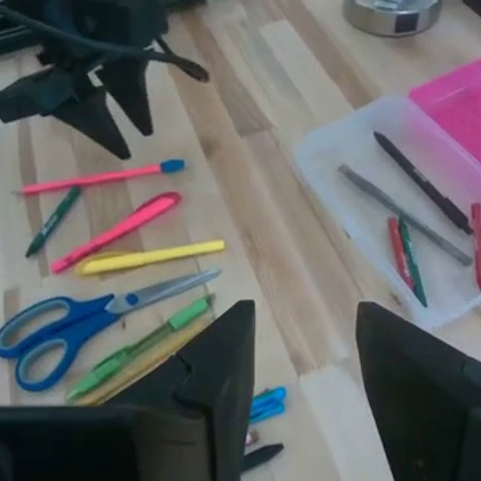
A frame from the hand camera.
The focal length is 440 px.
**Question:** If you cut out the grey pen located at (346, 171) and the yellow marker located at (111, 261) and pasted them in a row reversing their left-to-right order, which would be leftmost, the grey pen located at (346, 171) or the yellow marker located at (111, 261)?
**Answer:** the grey pen

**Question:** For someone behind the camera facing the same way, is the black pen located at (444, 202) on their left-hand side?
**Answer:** no

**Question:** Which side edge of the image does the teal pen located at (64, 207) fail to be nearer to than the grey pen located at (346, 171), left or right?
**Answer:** right

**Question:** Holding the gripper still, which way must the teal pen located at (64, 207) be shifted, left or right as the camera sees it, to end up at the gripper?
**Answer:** right

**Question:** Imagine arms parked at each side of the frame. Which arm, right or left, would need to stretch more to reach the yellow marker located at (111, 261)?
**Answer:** right

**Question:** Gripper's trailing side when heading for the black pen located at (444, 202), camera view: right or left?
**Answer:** left

